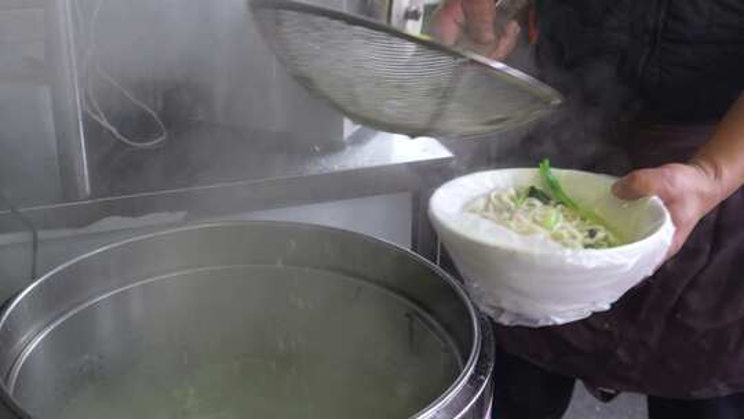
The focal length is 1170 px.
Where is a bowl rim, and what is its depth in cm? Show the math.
Position in the image: (531, 250)
Edge pixels: (429, 206), (674, 228)
Span in pixels = √((674 − 429)² + (228 − 206)²) = 246 px
Actual span ≈ 18.9 cm
Depth = focal length × actual span ÷ span in pixels = 1170 × 18.9 ÷ 246 = 89.9 cm
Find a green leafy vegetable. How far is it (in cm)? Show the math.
Position in the image: (568, 200)
Edge pixels: (540, 171), (620, 239)
Span in pixels = √((620 − 540)² + (239 − 171)²) = 105 px
Actual span ≈ 8.9 cm
Depth = focal length × actual span ÷ span in pixels = 1170 × 8.9 ÷ 105 = 99.2 cm
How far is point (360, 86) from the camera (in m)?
0.907
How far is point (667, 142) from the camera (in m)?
1.058
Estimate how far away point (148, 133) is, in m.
1.225
